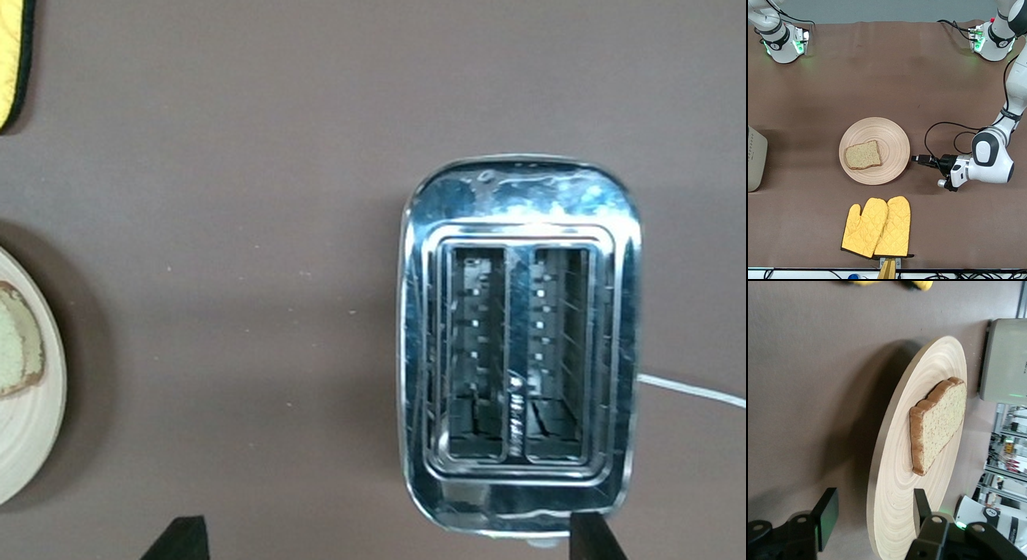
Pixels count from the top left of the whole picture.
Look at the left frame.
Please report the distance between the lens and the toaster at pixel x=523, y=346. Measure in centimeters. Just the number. 38.7
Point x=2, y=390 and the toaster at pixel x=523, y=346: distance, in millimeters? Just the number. 506
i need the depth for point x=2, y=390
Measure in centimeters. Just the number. 61.2
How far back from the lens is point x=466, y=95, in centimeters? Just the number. 55.2
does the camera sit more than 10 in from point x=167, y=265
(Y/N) Y
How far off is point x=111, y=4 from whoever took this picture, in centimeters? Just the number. 59.8
